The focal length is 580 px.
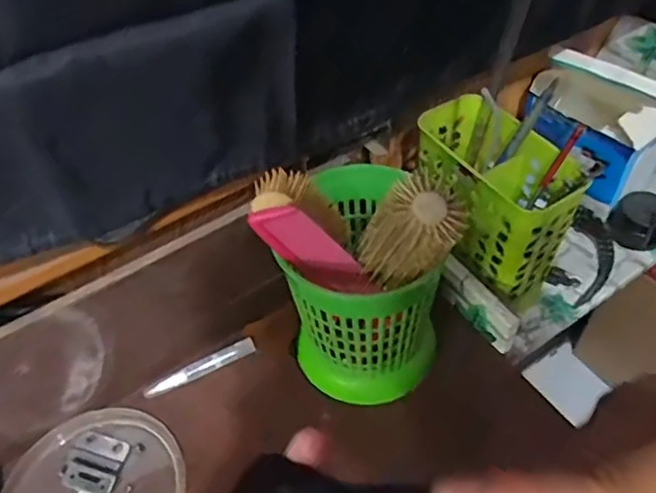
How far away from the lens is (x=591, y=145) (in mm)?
582

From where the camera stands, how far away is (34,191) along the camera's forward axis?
303mm

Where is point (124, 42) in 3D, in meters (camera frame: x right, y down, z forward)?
(-0.098, -0.098, 0.279)

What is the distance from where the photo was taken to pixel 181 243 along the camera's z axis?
42.6 cm

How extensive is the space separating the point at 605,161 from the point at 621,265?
10.7 cm

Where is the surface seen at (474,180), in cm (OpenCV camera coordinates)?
(11.6, -5.3, 46.0)

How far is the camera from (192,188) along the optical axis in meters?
0.353

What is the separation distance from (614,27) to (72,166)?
59.5 centimetres

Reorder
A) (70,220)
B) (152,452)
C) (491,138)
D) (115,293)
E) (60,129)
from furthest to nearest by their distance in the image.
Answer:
1. (491,138)
2. (152,452)
3. (115,293)
4. (70,220)
5. (60,129)

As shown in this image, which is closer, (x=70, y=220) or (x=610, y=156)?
(x=70, y=220)

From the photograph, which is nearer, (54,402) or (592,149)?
(54,402)

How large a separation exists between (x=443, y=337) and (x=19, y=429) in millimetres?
349

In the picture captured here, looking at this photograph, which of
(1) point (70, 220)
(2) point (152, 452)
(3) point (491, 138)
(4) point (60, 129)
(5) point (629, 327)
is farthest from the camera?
(5) point (629, 327)

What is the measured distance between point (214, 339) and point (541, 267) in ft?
0.961

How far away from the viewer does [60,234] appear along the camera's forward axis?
0.325 meters

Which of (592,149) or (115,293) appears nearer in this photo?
(115,293)

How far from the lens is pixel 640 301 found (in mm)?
1081

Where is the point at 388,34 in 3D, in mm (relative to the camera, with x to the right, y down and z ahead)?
(46, -162, 444)

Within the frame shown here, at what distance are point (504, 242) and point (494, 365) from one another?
10.4 centimetres

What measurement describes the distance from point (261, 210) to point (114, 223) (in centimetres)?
8.6

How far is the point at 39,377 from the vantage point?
0.428m

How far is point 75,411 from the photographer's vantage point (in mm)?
469

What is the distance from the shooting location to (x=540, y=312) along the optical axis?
0.566 metres
